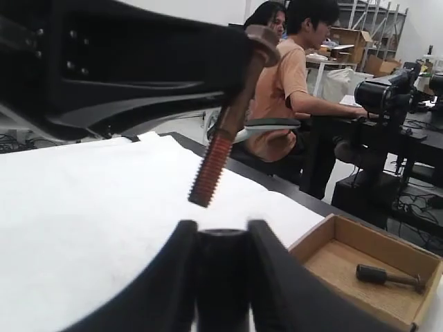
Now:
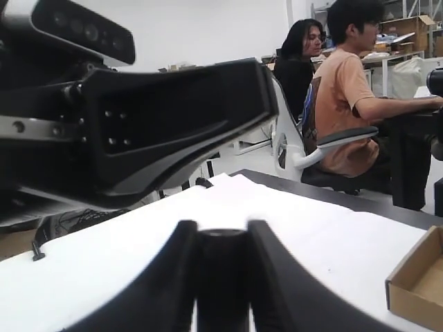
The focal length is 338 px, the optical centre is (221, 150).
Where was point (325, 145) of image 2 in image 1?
[252, 127]
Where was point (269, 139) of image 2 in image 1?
[203, 111]
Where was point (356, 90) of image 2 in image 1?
[294, 82]
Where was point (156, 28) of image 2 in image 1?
out of view
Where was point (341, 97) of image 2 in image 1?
[279, 85]
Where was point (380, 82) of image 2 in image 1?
[313, 83]
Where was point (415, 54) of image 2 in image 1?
[349, 66]
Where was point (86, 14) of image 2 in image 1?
moved
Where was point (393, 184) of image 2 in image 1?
[303, 175]
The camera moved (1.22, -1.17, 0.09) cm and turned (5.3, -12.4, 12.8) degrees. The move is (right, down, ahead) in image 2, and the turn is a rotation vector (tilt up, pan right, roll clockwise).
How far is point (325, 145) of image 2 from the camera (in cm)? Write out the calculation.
Match in image 1: (252, 127)
Lens distortion: small
With the camera's turn undone = (252, 127) rotated by (-5.3, 12.4, -12.8) degrees = (325, 143)
Disparity in y = 143 - 145 = -2 px, too small to triangulate
Depth ~ 150.1 cm
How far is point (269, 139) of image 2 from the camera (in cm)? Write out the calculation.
Match in image 1: (203, 111)
Lens distortion: small
With the camera's turn undone = (203, 111) rotated by (-5.3, 12.4, -12.8) degrees = (271, 139)
Disparity in x = 271 - 269 = 2 px, too small to triangulate
Depth ~ 377.2 cm
